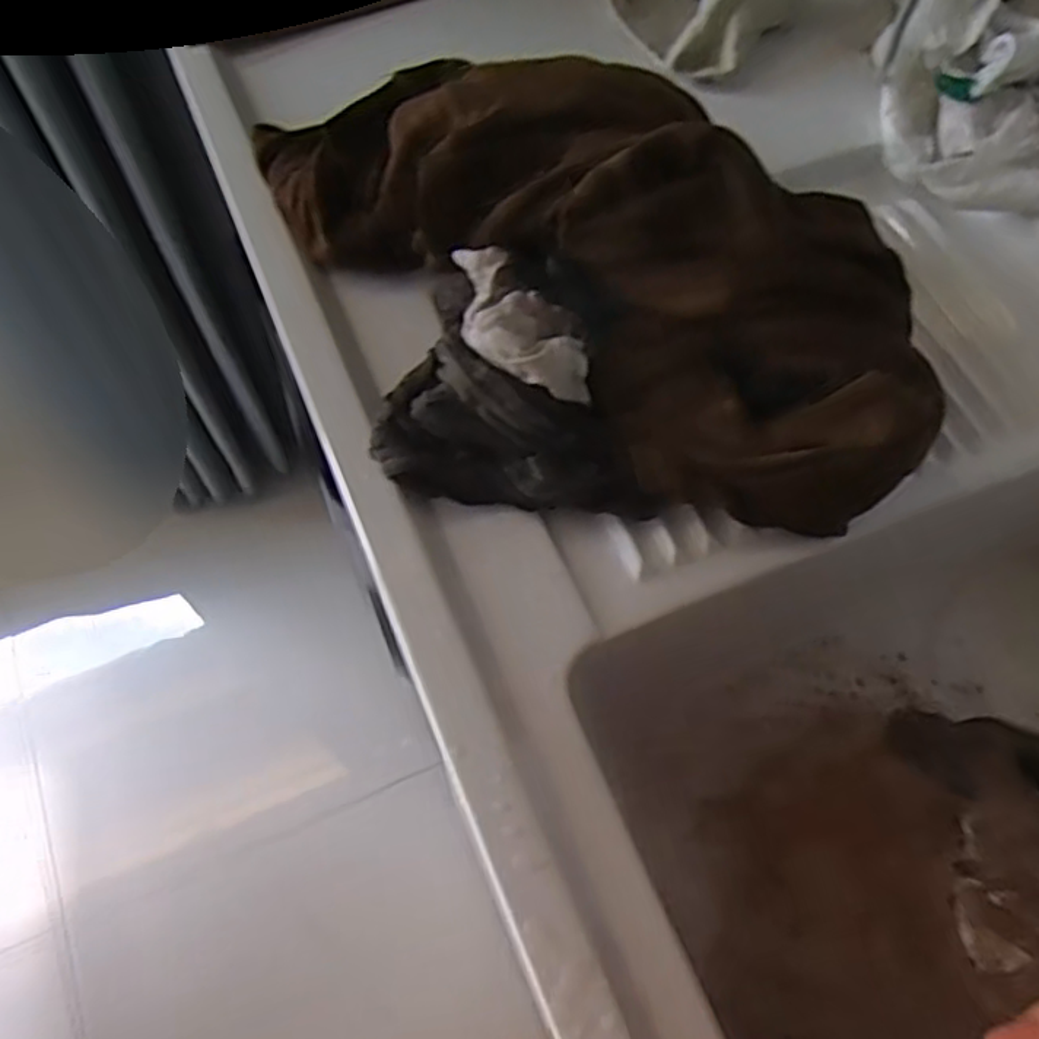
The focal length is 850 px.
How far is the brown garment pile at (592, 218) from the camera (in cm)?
41.0
